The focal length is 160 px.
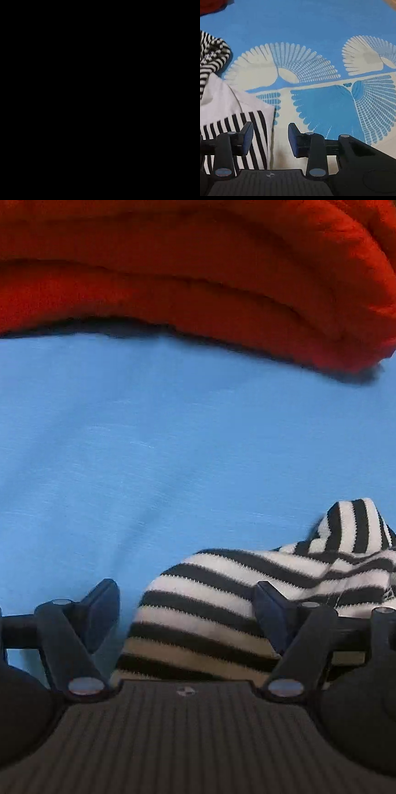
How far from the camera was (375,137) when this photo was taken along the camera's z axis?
0.924 feet

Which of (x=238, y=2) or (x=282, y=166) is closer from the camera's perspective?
(x=282, y=166)

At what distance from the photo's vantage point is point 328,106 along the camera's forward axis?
0.315 m

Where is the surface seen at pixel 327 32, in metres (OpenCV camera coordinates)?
(0.094, -0.192, 0.443)

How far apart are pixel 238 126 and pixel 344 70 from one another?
265 mm

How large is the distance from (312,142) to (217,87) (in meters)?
0.270

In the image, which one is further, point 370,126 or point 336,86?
point 336,86

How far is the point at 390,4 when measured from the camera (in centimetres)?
59.3

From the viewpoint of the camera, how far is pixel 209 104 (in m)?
0.287

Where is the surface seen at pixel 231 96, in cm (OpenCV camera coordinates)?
(-13.1, -0.3, 29.5)

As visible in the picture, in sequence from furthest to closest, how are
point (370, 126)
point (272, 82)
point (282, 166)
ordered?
point (272, 82) > point (370, 126) > point (282, 166)

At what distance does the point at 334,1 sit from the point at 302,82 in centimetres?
46.1

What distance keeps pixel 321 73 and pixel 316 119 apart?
0.111 m

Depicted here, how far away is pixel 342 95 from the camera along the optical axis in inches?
12.95

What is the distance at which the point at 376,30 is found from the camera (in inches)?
18.48

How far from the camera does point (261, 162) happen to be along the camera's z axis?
0.759 ft

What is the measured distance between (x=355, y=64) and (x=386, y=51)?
139 millimetres

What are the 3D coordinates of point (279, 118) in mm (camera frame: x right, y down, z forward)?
(-35, 38, 296)

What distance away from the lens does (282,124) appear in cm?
28.9

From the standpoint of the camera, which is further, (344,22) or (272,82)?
(344,22)

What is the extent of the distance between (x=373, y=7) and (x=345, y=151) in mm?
719

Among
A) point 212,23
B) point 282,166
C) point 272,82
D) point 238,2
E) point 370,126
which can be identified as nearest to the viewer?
point 282,166

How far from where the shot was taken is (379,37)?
45.1 centimetres
